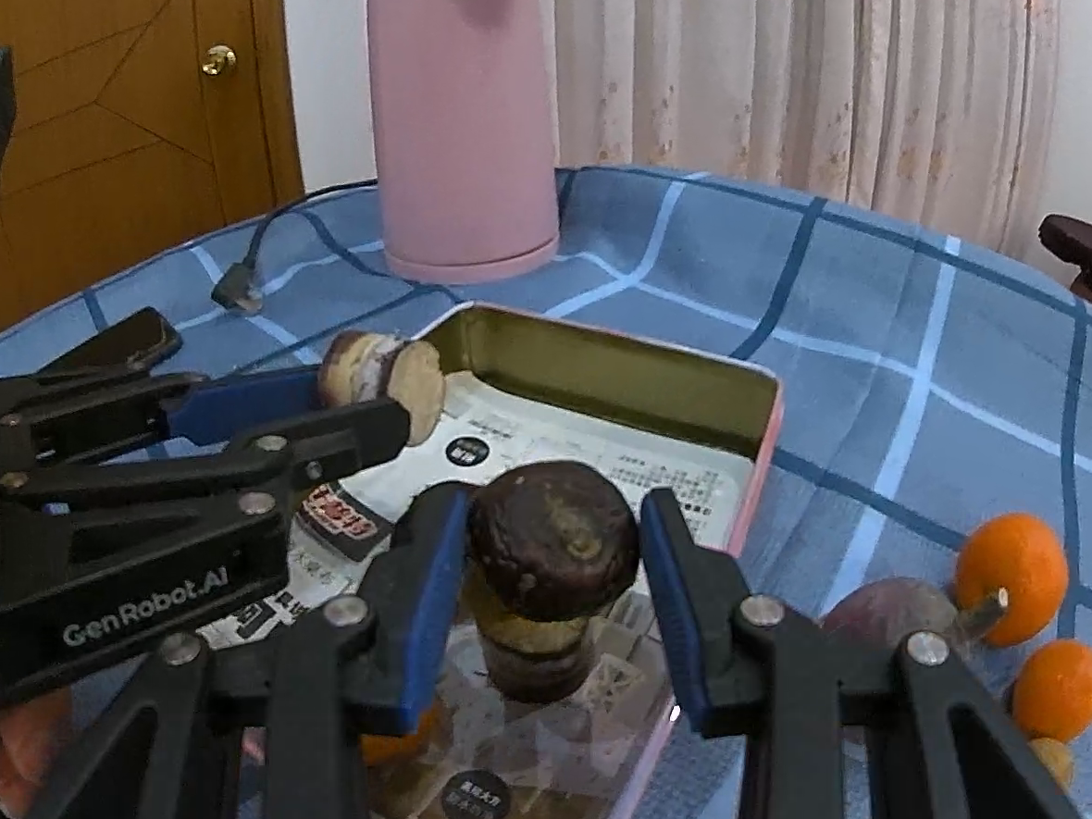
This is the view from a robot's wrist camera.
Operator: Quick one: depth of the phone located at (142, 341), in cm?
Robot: 31.5 cm.
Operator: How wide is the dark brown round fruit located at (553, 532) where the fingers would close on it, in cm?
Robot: 3.5 cm.
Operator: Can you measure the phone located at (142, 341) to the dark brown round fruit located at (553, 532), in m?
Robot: 0.347 m.
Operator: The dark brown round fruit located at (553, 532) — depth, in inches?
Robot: 4.5 in.
